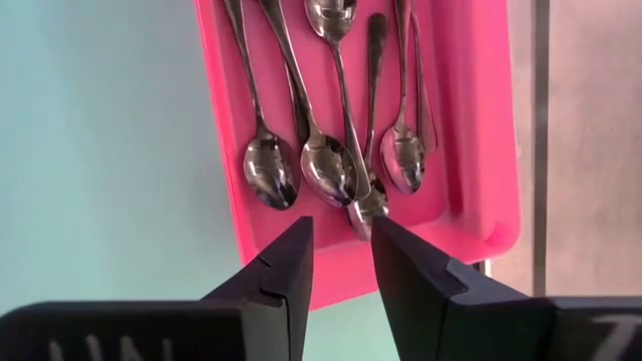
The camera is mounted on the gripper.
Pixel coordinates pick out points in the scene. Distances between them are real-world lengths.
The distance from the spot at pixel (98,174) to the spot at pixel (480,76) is 10 in.
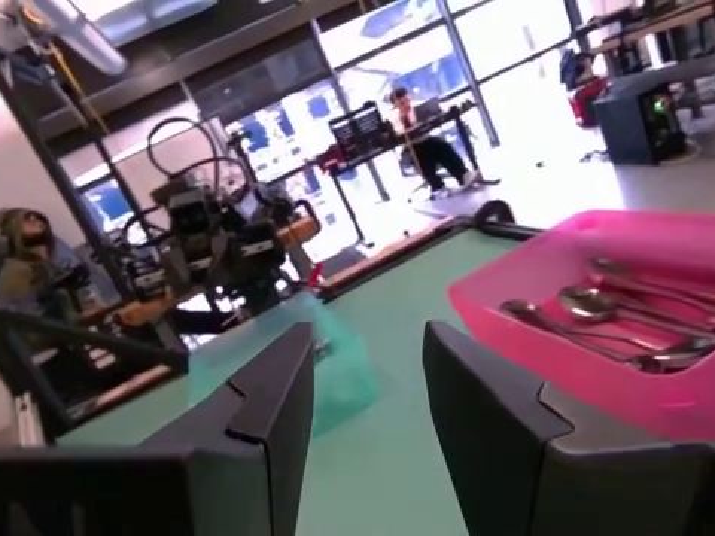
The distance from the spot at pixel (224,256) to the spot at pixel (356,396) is 9 in.
